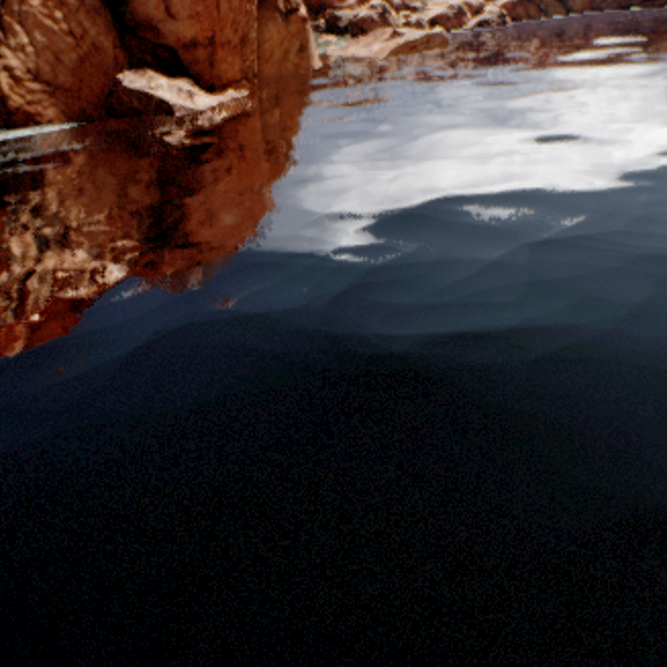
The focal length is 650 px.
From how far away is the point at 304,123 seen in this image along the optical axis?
35.3 m

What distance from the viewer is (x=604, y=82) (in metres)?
40.4

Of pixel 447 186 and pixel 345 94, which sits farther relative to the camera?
pixel 345 94

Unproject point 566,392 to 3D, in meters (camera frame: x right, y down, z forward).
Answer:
(3.65, 0.93, 11.49)

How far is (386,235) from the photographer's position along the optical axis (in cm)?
1867

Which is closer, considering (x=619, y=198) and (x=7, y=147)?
(x=619, y=198)

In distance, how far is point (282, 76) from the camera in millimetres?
56564

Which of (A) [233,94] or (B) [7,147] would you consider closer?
(B) [7,147]

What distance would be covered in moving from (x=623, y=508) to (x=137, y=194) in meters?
20.0

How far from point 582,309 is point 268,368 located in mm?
6544

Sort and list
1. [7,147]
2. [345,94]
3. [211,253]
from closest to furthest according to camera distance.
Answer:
1. [211,253]
2. [7,147]
3. [345,94]

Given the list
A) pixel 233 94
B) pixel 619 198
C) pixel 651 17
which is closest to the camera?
pixel 619 198

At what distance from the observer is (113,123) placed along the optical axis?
40.0m

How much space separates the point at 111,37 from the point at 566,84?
97.0 feet

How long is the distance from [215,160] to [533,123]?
567 inches

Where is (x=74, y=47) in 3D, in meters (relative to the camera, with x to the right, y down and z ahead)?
(-17.72, -19.59, 41.58)

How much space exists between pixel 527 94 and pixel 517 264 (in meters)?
25.6

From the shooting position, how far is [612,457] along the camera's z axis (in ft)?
32.9

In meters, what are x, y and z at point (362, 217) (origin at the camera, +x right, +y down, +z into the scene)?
(0.73, -3.58, 20.20)

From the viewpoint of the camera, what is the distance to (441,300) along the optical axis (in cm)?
1470

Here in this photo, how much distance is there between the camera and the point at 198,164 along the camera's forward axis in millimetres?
28066

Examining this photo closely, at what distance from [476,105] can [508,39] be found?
39.4 meters

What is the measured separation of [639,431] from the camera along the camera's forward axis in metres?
10.6
